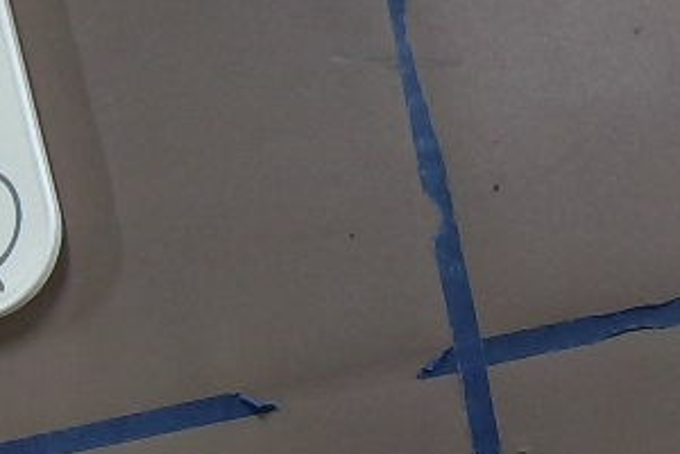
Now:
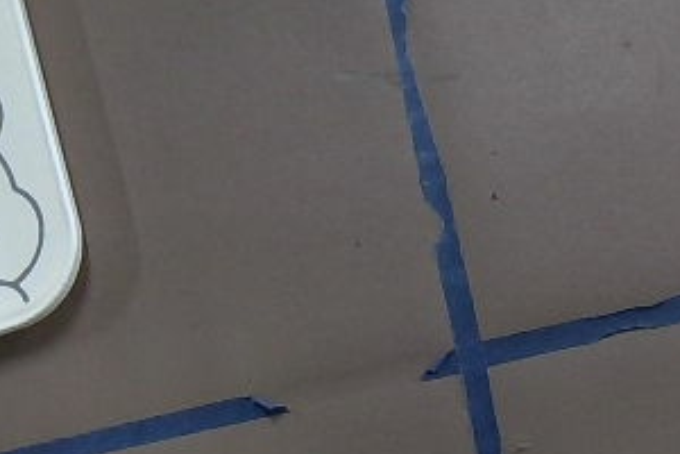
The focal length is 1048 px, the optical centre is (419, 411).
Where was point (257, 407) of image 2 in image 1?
[244, 405]
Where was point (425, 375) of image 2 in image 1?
[421, 374]
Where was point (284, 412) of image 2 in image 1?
[273, 410]
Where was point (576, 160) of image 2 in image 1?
[583, 150]
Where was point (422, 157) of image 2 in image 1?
[421, 145]
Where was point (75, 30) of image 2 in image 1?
[57, 6]
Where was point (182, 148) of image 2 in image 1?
[168, 132]
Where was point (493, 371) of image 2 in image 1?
[492, 370]
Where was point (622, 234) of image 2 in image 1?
[629, 229]
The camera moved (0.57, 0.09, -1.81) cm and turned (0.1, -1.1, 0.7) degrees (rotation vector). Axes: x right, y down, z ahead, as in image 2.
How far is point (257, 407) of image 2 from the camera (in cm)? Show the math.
Match in image 1: (244, 405)
Lens distortion: small
Corrected for the turn = (244, 405) rotated by (-0.1, 1.1, -0.7) degrees = (265, 409)
Parallax in x = 265 − 257 = 8 px, too small to triangulate
Depth by eye ≈ 40.5 cm
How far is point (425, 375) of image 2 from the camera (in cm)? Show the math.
Match in image 1: (421, 374)
Lens distortion: small
Corrected for the turn = (421, 374) rotated by (-0.1, 1.1, -0.7) degrees = (441, 376)
Parallax in x = 441 − 425 = 16 px
Pixels from centre = 441 − 419 = 22 px
Depth = (focal length × move right − pixels from centre × move ahead) ÷ parallax = (1048 × 0.57 − 22 × (-1.81)) ÷ 16 = (597.36 − (-39.82)) ÷ 16 = 637.18 ÷ 16 = 39.8 cm
